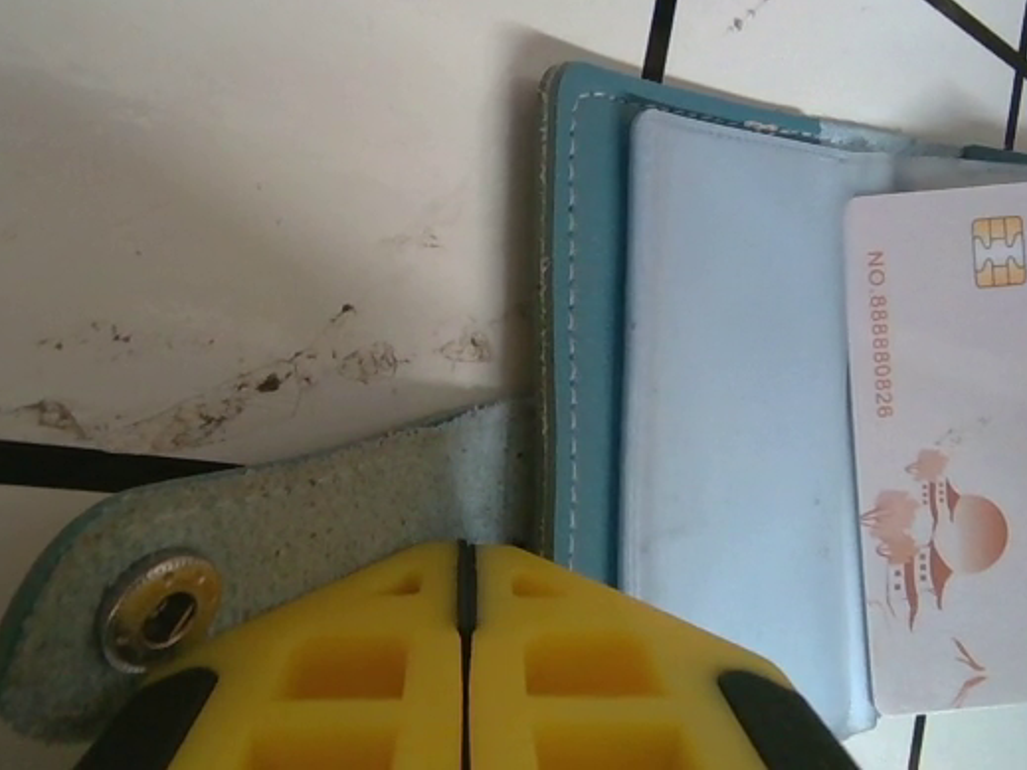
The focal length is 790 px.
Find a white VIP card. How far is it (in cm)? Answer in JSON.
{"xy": [966, 280], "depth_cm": 12.5}
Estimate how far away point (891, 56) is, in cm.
13.8
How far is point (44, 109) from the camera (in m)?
0.070
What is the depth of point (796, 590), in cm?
11.5
